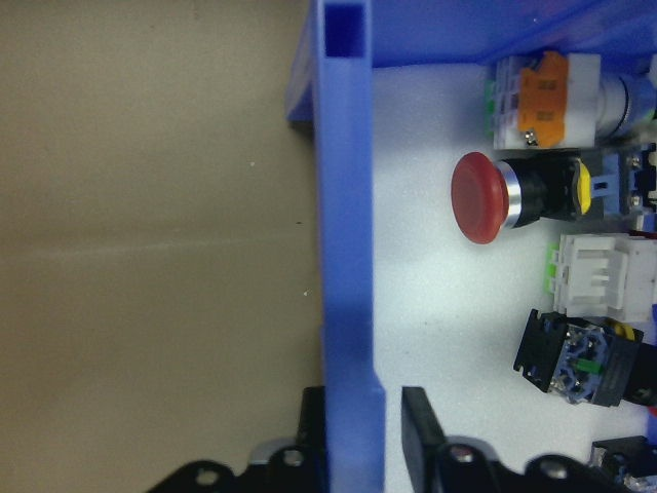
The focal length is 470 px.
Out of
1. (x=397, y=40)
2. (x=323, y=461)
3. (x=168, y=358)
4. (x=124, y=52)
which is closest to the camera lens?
(x=323, y=461)

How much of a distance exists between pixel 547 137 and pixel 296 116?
0.11 m

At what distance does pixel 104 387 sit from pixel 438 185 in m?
0.19

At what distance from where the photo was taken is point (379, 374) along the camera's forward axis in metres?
0.24

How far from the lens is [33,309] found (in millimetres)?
229

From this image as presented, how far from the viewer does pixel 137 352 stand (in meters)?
0.24

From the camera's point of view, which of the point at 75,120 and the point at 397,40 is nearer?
the point at 397,40

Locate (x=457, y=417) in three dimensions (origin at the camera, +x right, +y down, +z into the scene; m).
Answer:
(0.065, 0.089, 0.246)

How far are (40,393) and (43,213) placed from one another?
0.299ft

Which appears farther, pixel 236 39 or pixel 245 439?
pixel 245 439

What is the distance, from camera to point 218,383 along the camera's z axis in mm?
247

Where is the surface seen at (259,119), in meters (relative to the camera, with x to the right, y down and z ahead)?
(-0.035, -0.060, 0.227)

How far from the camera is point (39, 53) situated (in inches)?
8.33

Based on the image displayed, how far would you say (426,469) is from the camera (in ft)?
0.40

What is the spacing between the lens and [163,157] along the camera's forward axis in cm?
22.5

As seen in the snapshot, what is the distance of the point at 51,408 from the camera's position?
23.9 centimetres

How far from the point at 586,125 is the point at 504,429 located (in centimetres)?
15.8

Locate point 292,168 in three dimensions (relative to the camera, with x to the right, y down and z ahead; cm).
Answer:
(-2.0, -3.8, 23.2)

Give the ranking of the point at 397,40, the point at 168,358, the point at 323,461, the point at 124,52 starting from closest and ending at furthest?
the point at 323,461 → the point at 397,40 → the point at 124,52 → the point at 168,358

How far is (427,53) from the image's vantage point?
0.20 m

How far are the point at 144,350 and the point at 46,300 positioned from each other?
0.170 feet

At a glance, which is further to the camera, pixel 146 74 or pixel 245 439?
pixel 245 439

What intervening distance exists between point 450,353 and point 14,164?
22.6cm
